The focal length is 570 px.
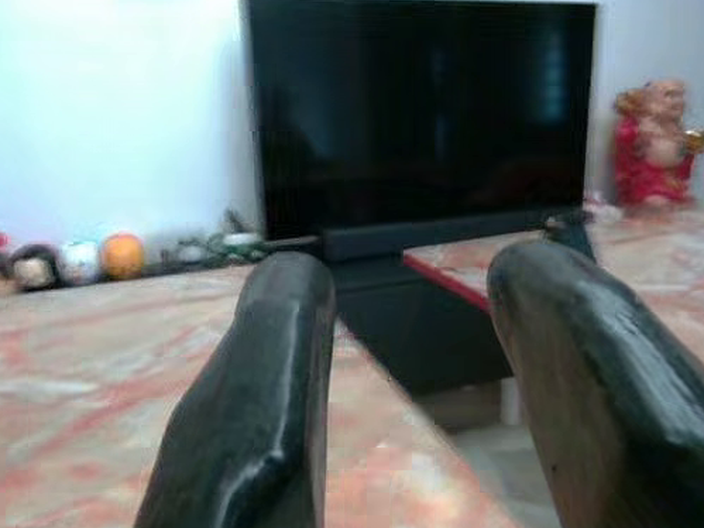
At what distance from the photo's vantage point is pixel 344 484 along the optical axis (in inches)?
15.49

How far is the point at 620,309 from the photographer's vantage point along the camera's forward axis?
71 mm

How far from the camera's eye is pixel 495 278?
10.1 cm

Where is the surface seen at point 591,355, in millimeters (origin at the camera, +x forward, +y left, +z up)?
(67, -28, -11)

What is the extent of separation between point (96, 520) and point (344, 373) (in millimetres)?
257

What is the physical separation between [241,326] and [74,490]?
1.333 feet

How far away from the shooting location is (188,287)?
0.88 meters

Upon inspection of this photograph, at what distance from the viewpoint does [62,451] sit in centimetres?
45.0

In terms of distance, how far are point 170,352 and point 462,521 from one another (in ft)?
1.30

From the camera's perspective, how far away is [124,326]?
0.72 meters

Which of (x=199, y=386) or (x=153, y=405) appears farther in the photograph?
(x=153, y=405)

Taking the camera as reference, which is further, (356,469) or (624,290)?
(356,469)

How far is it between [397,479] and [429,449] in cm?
4.3

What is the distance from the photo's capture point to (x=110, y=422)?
490mm

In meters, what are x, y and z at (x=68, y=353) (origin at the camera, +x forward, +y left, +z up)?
(0.644, 0.325, -0.103)

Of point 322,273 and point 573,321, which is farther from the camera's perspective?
point 322,273

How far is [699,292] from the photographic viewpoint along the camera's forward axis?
2.365 ft
